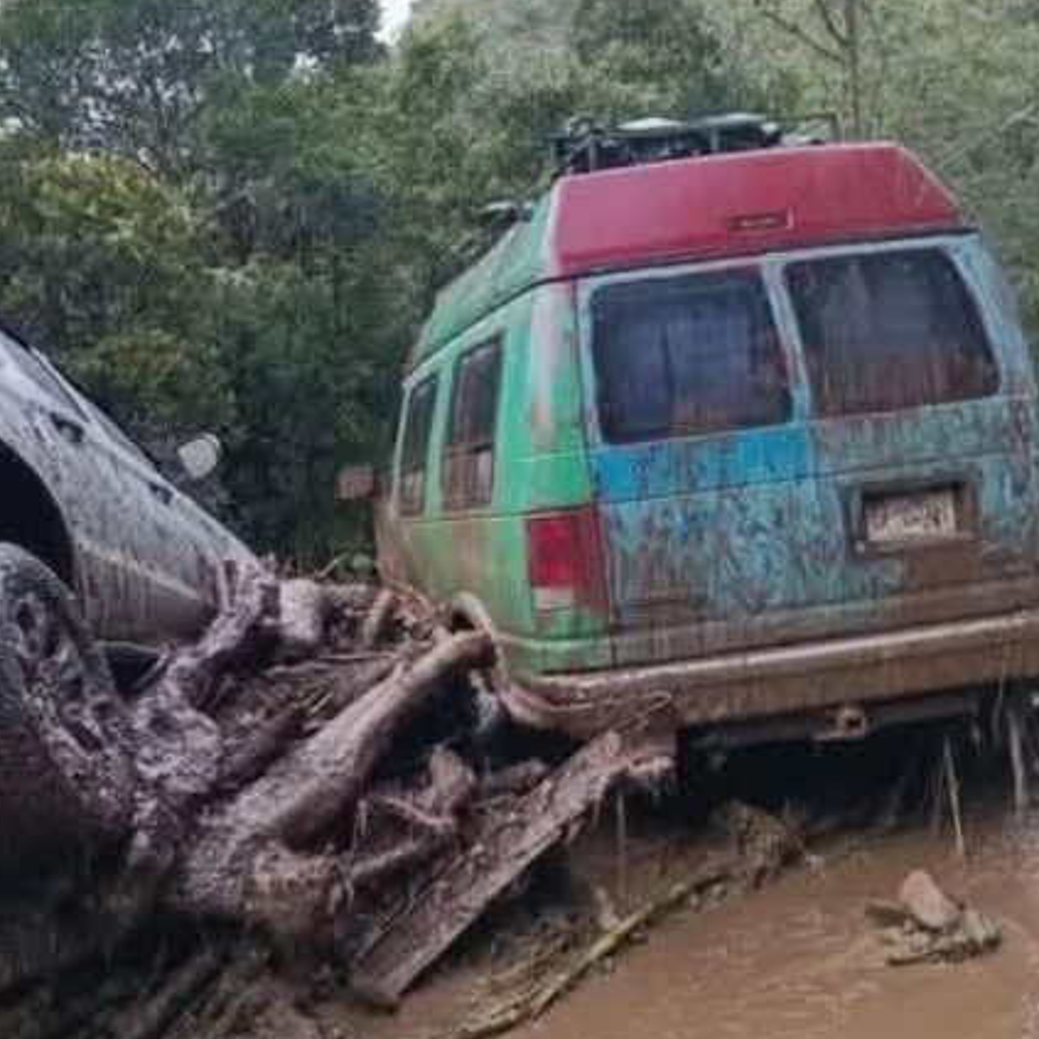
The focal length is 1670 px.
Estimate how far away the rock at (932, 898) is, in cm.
437.9
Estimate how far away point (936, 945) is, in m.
4.199
